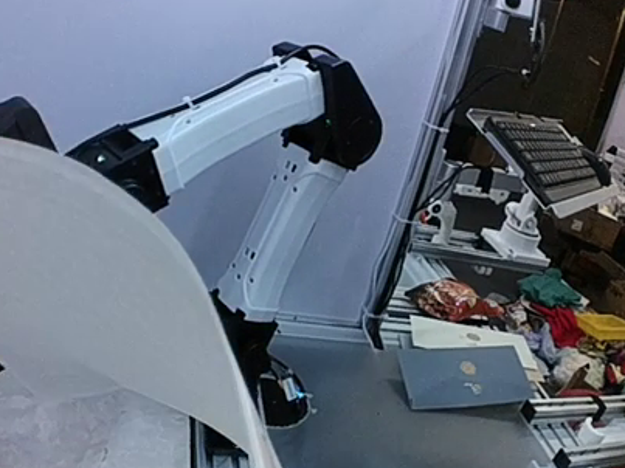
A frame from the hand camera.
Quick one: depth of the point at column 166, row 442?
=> Its depth is about 58.5 centimetres.
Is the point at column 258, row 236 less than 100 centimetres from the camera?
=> yes
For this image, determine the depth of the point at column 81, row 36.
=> Maybe 64.8 centimetres.
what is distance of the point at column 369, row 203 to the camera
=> It's about 84.0 centimetres away.
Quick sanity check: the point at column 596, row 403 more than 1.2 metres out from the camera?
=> no
